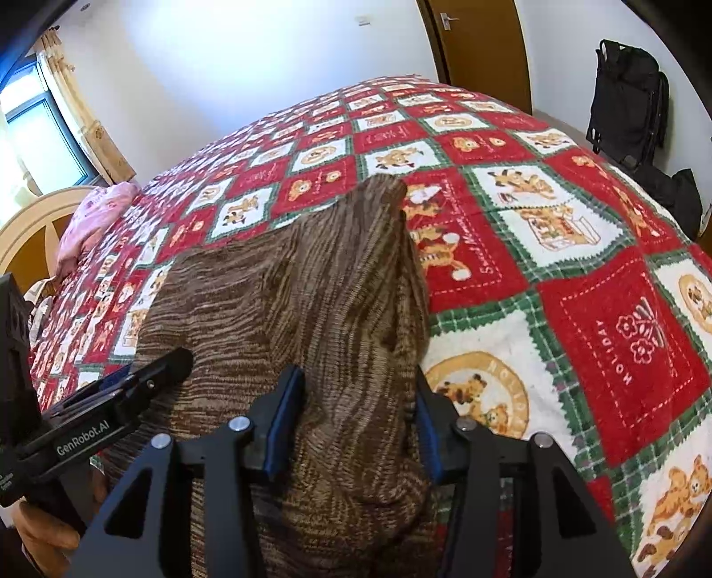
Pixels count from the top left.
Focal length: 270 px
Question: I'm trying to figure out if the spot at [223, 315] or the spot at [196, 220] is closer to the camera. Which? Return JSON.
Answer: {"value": "spot at [223, 315]"}

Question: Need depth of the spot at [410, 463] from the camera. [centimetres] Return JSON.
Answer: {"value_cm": 7.7}

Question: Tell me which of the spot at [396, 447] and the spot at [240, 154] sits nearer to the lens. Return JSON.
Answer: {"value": "spot at [396, 447]"}

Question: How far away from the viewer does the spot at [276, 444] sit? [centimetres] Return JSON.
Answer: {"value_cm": 6.9}

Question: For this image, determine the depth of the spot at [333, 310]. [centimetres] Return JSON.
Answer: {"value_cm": 10.5}

